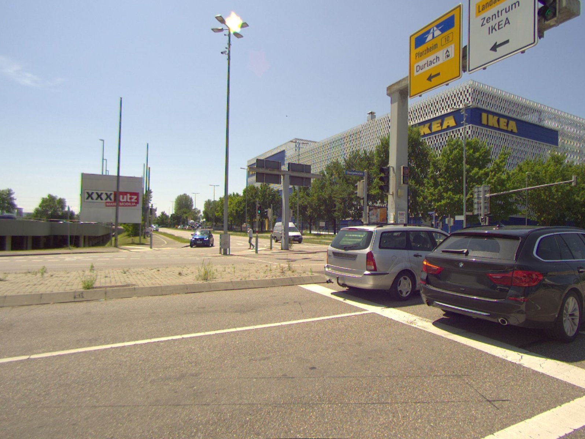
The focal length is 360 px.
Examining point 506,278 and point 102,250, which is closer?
point 506,278

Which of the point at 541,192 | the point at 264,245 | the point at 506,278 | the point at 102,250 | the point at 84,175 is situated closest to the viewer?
the point at 506,278

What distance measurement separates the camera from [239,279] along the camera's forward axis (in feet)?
27.4

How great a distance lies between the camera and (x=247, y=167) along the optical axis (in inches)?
1068

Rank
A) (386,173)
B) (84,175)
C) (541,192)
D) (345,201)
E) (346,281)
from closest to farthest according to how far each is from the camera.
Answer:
(346,281), (386,173), (84,175), (541,192), (345,201)

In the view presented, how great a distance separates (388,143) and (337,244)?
570cm

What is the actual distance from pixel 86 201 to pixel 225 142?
1749cm

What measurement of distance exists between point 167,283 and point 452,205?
54084mm

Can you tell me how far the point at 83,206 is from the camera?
1307 inches

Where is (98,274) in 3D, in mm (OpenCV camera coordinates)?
(-4726, 1290, 9066)

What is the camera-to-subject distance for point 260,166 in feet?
90.5

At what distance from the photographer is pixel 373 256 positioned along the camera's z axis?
6688 millimetres

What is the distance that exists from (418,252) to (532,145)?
88.6 metres

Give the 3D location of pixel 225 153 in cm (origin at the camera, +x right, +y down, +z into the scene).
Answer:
(-428, -412, 2354)

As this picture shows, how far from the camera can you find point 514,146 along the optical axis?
72946 mm

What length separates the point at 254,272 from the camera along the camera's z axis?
920 centimetres

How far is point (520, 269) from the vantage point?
4148 mm

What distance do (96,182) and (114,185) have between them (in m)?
1.42

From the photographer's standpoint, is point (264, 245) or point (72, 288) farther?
point (264, 245)

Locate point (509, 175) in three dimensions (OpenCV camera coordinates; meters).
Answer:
(29.59, -5.73, 47.74)

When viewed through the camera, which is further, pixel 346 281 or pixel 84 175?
pixel 84 175

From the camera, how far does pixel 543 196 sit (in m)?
51.2

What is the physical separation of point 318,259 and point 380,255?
1.39 m
